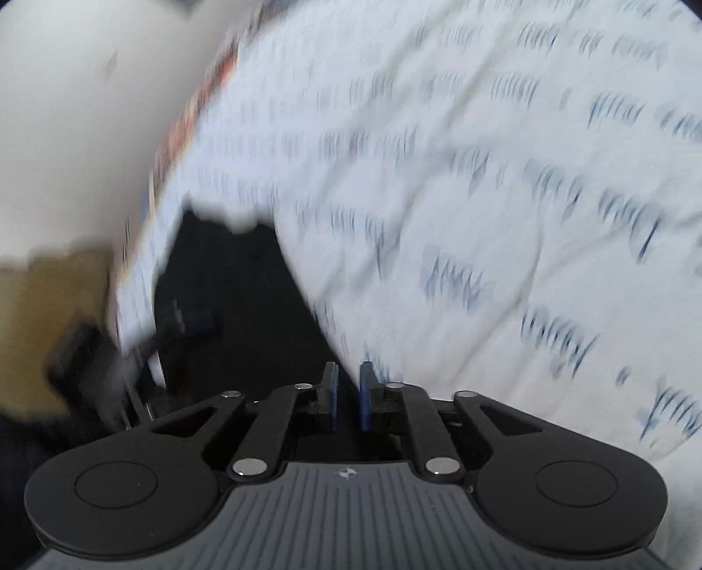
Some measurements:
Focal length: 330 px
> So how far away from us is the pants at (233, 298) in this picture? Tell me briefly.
Close to 29.4cm.
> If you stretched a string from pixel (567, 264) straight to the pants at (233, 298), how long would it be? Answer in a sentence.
They're about 26.8cm apart.
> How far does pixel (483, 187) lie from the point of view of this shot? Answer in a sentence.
Pixel (483, 187) sits about 15.6cm away.
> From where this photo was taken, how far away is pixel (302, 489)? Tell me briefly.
Depth: 4.8cm.
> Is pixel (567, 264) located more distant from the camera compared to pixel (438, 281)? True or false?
False
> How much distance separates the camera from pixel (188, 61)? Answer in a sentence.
It's roughly 153.4cm from the lens.
